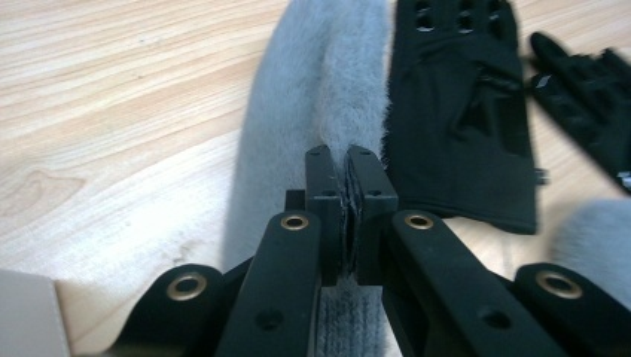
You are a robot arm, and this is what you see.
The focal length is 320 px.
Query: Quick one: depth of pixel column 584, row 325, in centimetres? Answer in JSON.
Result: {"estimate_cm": 5.0}
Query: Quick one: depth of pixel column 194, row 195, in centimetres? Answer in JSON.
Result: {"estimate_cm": 17.6}
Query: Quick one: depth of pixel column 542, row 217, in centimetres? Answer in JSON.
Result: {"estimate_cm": 19.4}
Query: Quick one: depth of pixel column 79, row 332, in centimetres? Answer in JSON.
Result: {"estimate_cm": 14.5}
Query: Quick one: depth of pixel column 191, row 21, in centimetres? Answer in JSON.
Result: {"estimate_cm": 22.6}
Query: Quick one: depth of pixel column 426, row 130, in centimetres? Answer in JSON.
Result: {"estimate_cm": 19.2}
